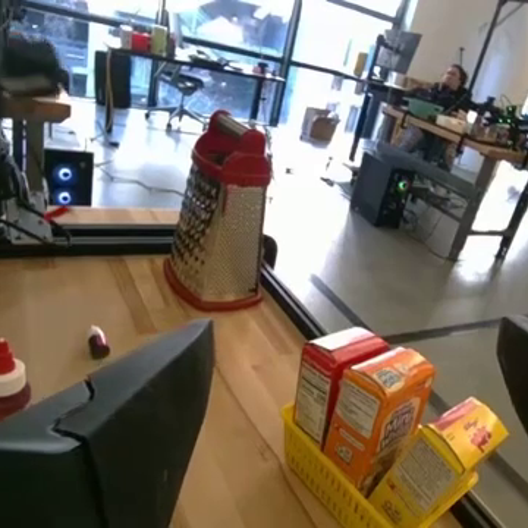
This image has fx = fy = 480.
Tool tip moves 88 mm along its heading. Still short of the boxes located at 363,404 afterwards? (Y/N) Y
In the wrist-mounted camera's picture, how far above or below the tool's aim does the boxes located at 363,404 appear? Offset is 176 mm down.
